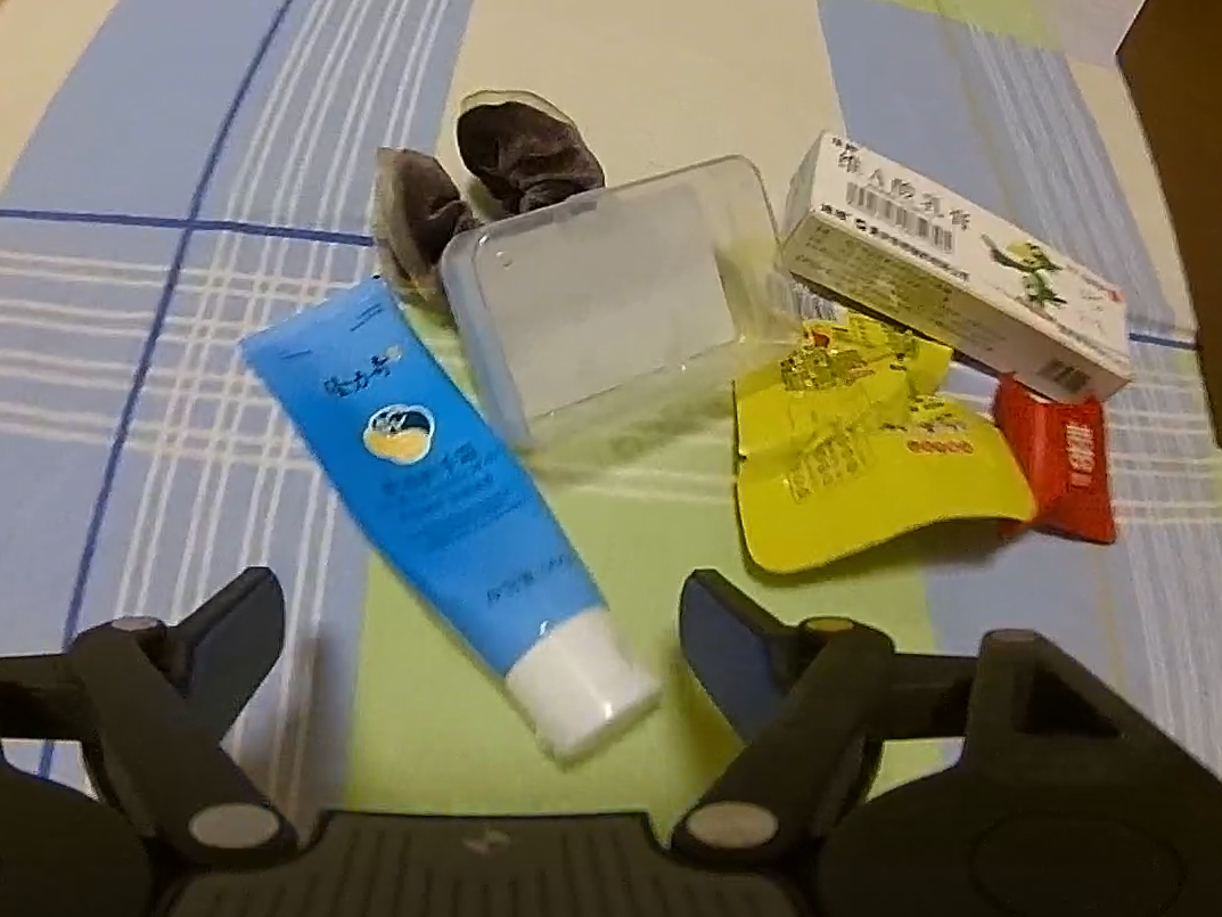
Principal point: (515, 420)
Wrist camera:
What would the coordinates of the blue hand cream tube be in the camera's reference frame (x right, y down, z forward), in centimeters?
(-1.5, 2.5, 20.4)
